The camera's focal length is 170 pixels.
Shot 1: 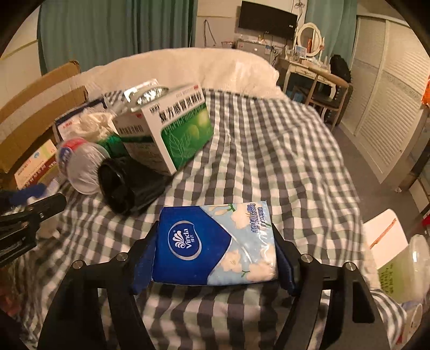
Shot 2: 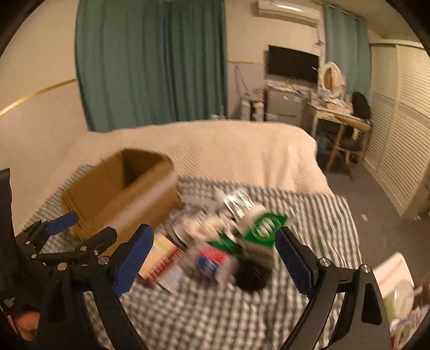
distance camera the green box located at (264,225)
0.313 m
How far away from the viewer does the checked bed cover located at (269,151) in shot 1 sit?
0.201 m
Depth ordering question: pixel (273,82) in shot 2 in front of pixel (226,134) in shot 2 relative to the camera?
nope
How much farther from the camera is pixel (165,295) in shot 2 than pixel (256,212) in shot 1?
0.162 m
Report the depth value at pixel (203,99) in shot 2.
2.242 m
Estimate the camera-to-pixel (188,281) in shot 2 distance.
0.292 m
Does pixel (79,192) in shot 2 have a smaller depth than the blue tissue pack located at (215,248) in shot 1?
nope
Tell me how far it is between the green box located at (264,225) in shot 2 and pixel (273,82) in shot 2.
2.168 m
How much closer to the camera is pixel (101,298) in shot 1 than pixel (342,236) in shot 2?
0.217 m
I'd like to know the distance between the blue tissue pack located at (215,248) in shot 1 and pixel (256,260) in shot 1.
0.025 m
